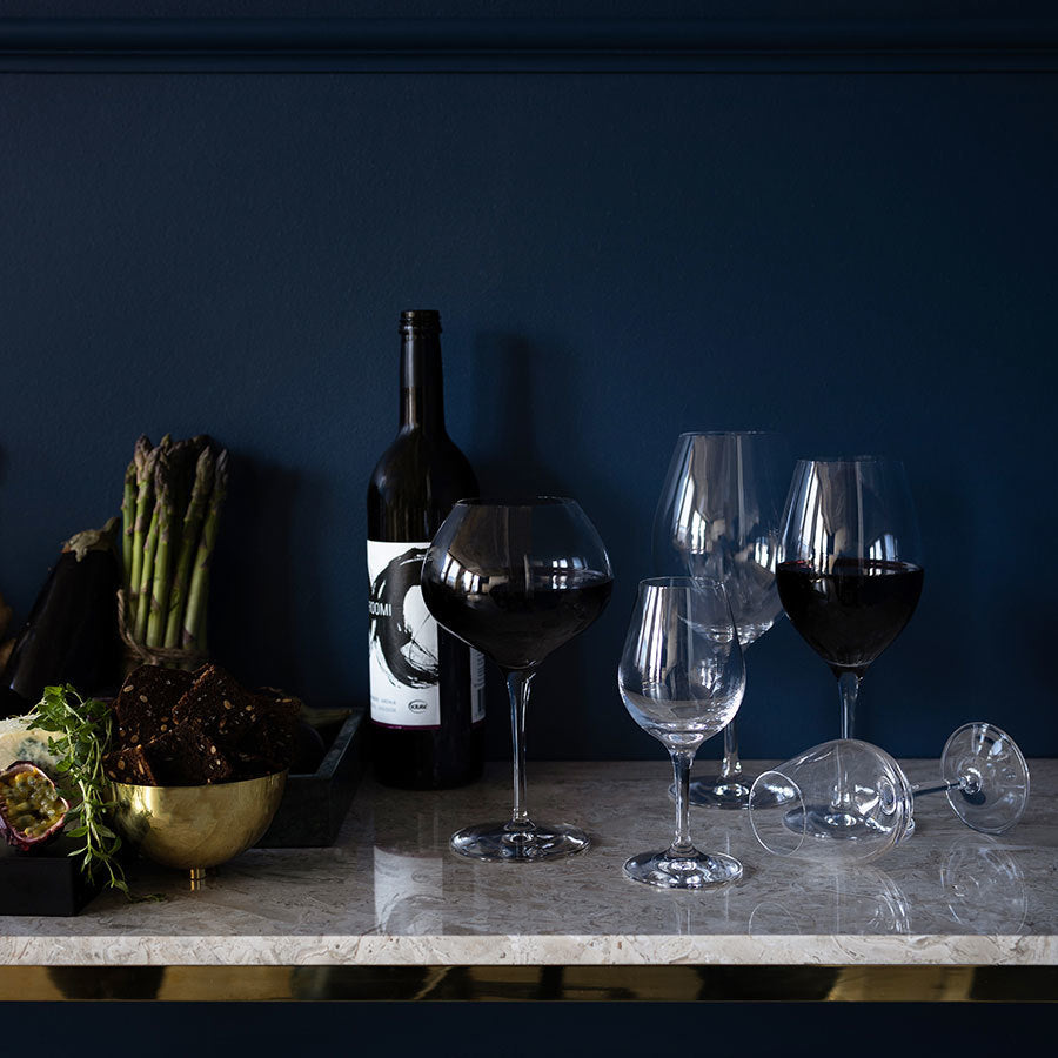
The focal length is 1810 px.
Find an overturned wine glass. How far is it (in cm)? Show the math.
Pixel: (883, 797)
Edges: (751, 818), (1026, 771)
Span in pixels = sqrt((1026 - 751)^2 + (818 - 771)^2) = 279 px
Physical span: about 16.3 cm
Depth = focal length * physical span / span in pixels = 1810 * 16.3 / 279 = 105.7 cm
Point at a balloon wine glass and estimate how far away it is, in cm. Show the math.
Pixel: (517, 627)
Edges: (517, 500), (517, 859)
Span in pixels = 859 - 500 = 359 px
Physical span: about 21.0 cm
Depth = focal length * physical span / span in pixels = 1810 * 21.0 / 359 = 105.9 cm
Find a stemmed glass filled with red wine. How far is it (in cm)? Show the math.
Pixel: (850, 576)
Edges: (839, 830), (854, 460)
Span in pixels = sqrt((854 - 839)^2 + (830 - 460)^2) = 370 px
Physical span: about 22.7 cm
Depth = focal length * physical span / span in pixels = 1810 * 22.7 / 370 = 111.0 cm
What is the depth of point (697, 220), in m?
1.252
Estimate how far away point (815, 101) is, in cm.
124.4
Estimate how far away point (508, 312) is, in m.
1.260
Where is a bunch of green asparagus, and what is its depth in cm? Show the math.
Pixel: (171, 540)
Edges: (161, 648), (180, 441)
Span in pixels = sqrt((180 - 161)^2 + (648 - 441)^2) = 208 px
Physical span: about 14.2 cm
Depth = focal length * physical span / span in pixels = 1810 * 14.2 / 208 = 123.6 cm
